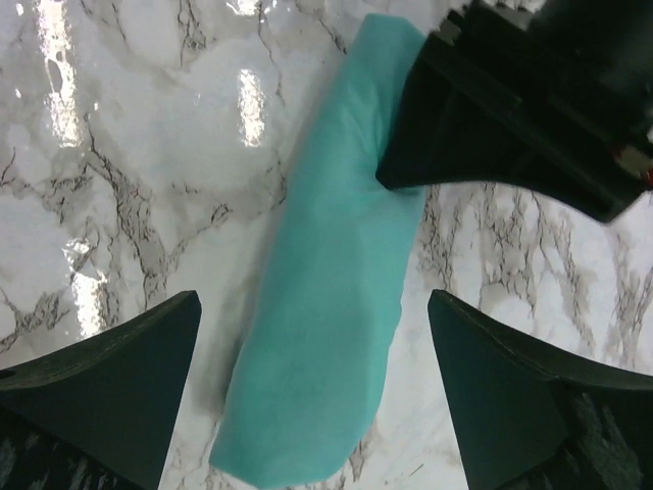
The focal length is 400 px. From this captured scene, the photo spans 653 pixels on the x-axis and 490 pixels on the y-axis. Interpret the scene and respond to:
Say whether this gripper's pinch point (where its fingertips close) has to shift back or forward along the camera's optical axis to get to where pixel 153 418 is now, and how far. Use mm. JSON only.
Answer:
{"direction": "back", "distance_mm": 40}

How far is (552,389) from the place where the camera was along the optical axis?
68 millimetres

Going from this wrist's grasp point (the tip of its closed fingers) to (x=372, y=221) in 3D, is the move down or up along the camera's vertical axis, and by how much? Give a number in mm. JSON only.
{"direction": "up", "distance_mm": 33}

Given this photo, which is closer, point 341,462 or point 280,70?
point 341,462

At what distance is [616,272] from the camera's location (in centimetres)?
33.3

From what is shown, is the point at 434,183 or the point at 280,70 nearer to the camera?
the point at 434,183

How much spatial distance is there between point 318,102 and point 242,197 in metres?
0.070

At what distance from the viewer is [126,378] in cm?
9.5

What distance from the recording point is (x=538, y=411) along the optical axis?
73 mm

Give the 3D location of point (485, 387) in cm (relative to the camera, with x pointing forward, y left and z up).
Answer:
(9.8, -3.8, -3.5)

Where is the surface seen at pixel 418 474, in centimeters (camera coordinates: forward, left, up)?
(29.4, -6.6, -16.8)

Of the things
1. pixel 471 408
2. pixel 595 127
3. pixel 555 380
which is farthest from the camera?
pixel 595 127

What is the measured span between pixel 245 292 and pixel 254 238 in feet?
0.105

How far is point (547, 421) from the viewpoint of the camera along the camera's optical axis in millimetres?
70

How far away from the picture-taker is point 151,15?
0.198 meters

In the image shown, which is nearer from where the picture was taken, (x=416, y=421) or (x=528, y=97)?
(x=528, y=97)

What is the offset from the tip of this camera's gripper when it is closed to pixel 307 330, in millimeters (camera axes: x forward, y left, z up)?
(42, 4, -20)

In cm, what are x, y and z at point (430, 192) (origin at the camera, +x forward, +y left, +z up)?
(26.3, -6.6, 3.6)

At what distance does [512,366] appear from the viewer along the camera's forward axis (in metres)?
0.083

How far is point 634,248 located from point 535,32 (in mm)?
280

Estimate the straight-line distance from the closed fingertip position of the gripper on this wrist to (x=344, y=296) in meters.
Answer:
0.047

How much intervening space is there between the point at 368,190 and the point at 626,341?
0.301 meters

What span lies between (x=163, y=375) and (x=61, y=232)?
12.7cm

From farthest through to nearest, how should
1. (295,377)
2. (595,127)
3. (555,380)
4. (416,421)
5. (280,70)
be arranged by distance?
(416,421) > (280,70) > (295,377) > (595,127) > (555,380)

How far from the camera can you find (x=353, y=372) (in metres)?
0.194

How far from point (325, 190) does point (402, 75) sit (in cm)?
7.1

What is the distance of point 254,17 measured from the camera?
0.700 ft
